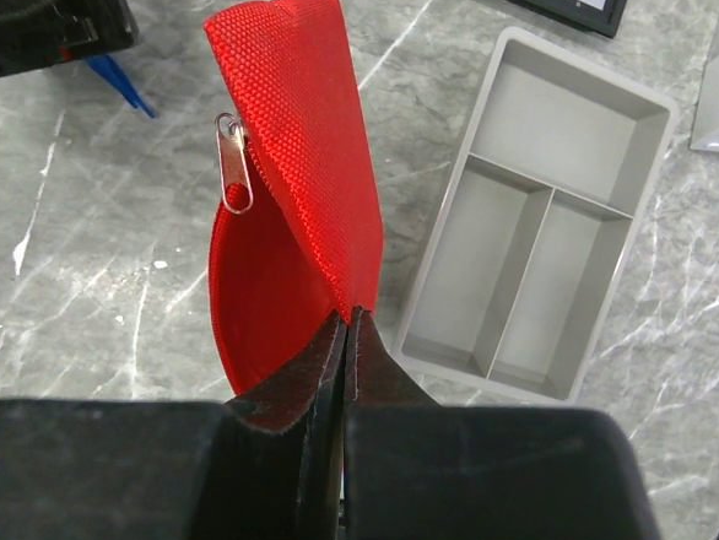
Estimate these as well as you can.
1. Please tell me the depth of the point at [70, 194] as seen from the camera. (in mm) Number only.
315
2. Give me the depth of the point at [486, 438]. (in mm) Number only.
33
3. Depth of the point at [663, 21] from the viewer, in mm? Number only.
357
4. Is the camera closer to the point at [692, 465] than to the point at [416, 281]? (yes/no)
no
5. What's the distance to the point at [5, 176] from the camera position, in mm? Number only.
308
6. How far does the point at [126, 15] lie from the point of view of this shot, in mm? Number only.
221
